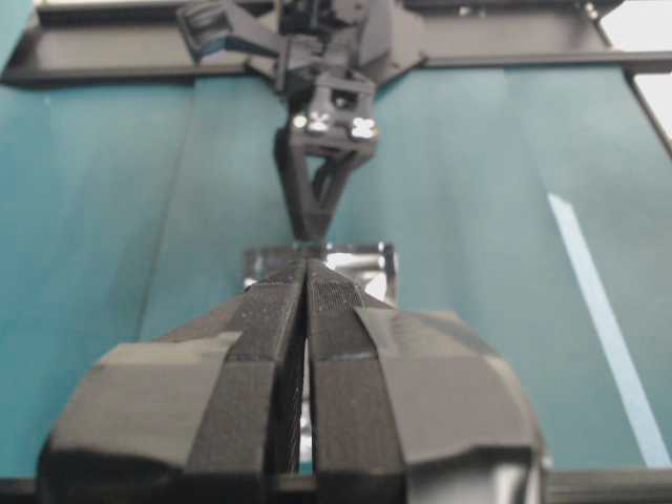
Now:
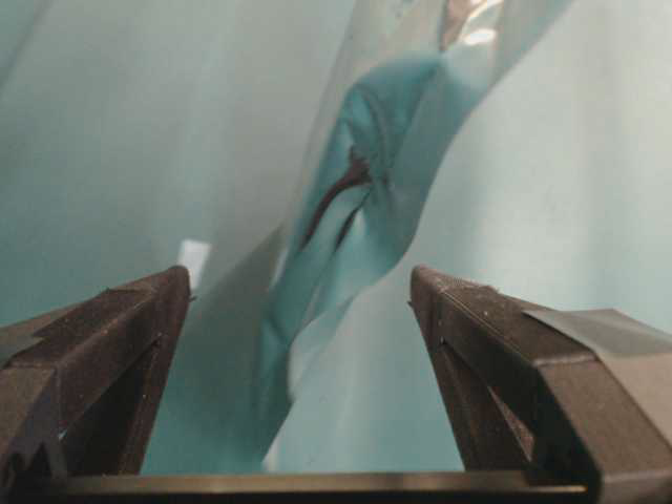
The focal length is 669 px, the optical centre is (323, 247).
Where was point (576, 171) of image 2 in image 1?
[448, 302]
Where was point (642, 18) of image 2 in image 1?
[480, 199]
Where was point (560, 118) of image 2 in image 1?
[435, 274]
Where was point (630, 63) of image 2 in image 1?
[475, 230]
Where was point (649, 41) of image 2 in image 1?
[486, 213]
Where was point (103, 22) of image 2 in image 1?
[187, 288]
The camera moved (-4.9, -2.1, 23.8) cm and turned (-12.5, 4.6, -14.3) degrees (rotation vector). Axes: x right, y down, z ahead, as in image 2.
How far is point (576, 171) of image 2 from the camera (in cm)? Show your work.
In image 1: (448, 302)
Lens distortion: small
With the camera's turn undone = (448, 302) rotated by (12.5, -4.6, 14.3) degrees = (394, 179)
Shift in x = 394 - 576 = -182 px
Pixels from centre = 394 - 323 = 71 px
Depth = (focal length * move right - pixels from centre * move ahead) / shift = (669 * (-4.9) - 71 * 23.8) / (-182) = (-3278.1 - 1689.8) / (-182) = -4967.9 / (-182) = 27.3 cm
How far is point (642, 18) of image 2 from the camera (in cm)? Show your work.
In image 1: (480, 199)
Lens distortion: small
With the camera's turn undone = (480, 199) rotated by (12.5, -4.6, 14.3) degrees = (454, 86)
Shift in x = 454 - 642 = -188 px
Pixels from centre = 454 - 323 = 131 px
Depth = (focal length * move right - pixels from centre * move ahead) / shift = (669 * (-4.9) - 131 * 23.8) / (-188) = (-3278.1 - 3117.8) / (-188) = -6395.9 / (-188) = 34.0 cm
